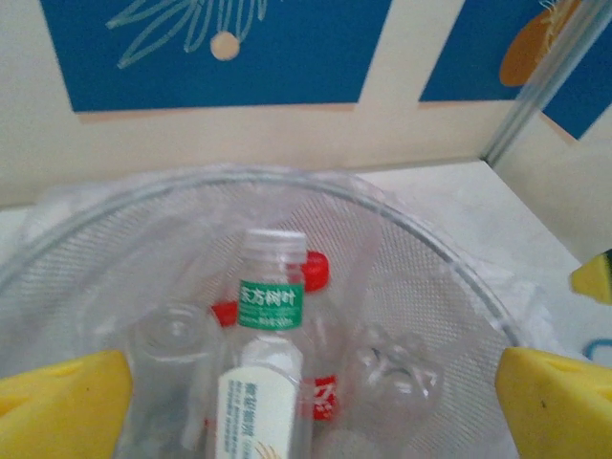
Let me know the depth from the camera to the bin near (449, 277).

~0.222 m

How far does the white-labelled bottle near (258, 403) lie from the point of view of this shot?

~0.214 m

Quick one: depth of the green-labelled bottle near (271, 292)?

~0.228 m

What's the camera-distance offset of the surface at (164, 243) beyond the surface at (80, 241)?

~0.034 m

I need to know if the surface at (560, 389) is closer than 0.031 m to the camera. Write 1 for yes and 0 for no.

0

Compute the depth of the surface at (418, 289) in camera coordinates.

~0.242 m

